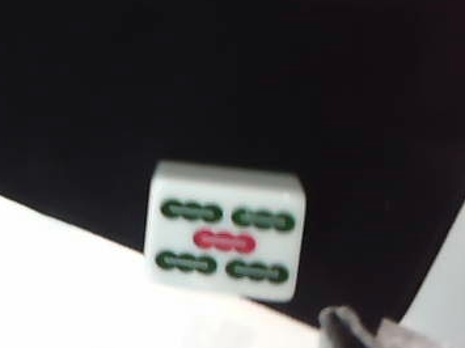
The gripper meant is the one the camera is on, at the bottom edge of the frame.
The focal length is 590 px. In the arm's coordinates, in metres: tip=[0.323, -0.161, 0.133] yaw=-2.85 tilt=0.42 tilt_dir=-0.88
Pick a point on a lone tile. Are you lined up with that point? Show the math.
Lone tile: at (225, 232)
Going straight down, the gripper lands at: (178, 197)
Offset right in the picture ≈ 0.014 m
Offset up in the picture ≈ -0.009 m
Picture right, in the arm's axes = (cos(yaw), sin(yaw)) = (cos(-2.85), sin(-2.85)) = (-0.958, -0.287)
Picture up, in the arm's axes = (-sin(yaw), cos(yaw)) = (0.287, -0.958)
Move = offset right × picture right + offset up × picture up = 0.014 × (-0.958, -0.287) + (-0.009) × (0.287, -0.958) = (-0.016, 0.005) m
New position = tip + move = (0.323, -0.161) + (-0.016, 0.005) = (0.307, -0.156) m
Length of the move = √((-0.016)² + 0.005²) = 0.017 m
Lined up (within 0.02 m)? 0.017 < 0.02, so yes
